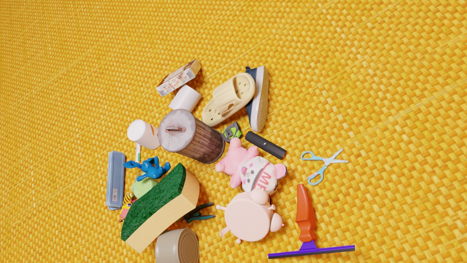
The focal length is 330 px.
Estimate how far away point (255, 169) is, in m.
0.948
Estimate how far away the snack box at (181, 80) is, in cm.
121.1
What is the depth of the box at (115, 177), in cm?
122.9
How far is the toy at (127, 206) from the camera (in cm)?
116.4
